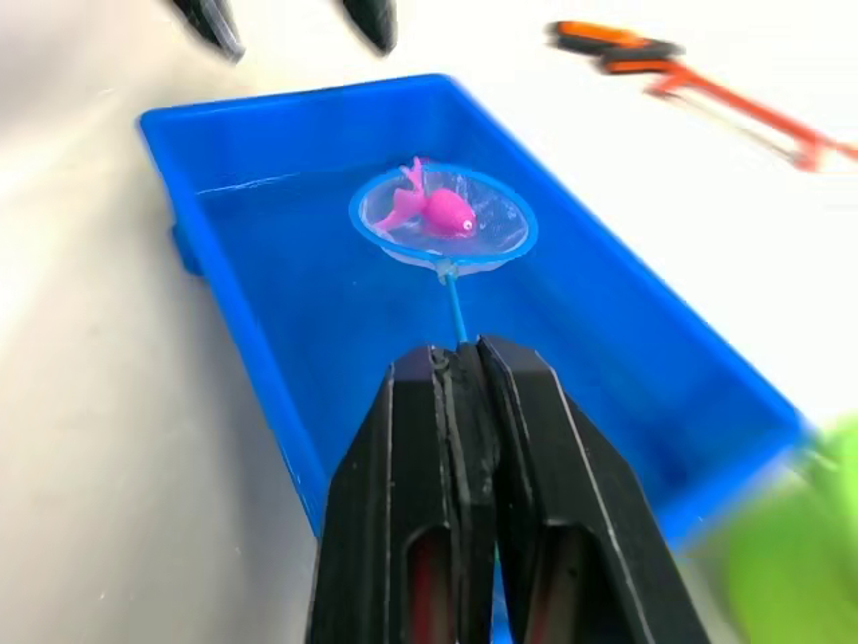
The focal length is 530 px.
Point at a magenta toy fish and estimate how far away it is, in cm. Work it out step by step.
Position in the image: (445, 213)
Edge pixels: (395, 192), (475, 228)
Size in the image = √((475 − 395)² + (228 − 192)²) = 88 px
True size ≈ 3.7 cm
Distance = focal length × true size ÷ size in the image = 530 × 3.7 ÷ 88 = 22.3 cm
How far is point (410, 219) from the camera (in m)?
0.218
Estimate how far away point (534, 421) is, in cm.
6.5
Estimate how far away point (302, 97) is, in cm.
29.4
